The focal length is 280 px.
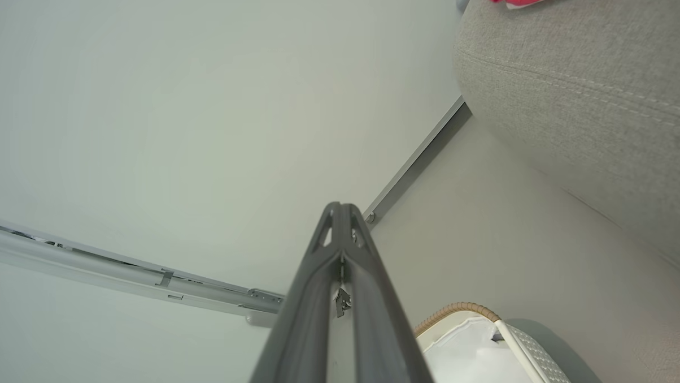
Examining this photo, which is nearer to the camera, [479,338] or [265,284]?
[479,338]

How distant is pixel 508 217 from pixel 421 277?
0.23m

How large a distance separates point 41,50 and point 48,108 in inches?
4.34

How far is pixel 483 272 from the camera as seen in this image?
530mm

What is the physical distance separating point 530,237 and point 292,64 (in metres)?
0.55

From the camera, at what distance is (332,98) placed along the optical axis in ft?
2.00

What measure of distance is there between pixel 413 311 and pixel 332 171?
0.38 meters

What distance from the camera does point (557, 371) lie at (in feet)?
1.09

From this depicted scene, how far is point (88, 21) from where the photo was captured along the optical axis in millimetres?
442

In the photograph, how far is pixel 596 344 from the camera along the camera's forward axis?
359 millimetres

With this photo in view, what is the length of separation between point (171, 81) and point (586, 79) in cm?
62.7

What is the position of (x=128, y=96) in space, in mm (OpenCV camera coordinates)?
(-422, -189, 525)

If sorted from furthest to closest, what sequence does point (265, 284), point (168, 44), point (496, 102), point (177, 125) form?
1. point (265, 284)
2. point (177, 125)
3. point (168, 44)
4. point (496, 102)

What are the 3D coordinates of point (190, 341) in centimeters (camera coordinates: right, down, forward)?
(-35.9, 36.1, 64.8)

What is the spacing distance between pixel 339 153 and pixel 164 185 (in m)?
0.43

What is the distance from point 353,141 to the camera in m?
0.68

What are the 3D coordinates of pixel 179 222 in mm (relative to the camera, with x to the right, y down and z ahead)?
(-424, 81, 714)

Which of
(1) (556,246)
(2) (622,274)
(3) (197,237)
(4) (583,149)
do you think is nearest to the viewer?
(4) (583,149)

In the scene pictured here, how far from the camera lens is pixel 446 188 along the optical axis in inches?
27.10

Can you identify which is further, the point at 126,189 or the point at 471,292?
the point at 126,189

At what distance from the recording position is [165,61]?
0.51 m

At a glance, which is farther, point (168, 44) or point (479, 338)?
point (168, 44)

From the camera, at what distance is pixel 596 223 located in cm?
41.1
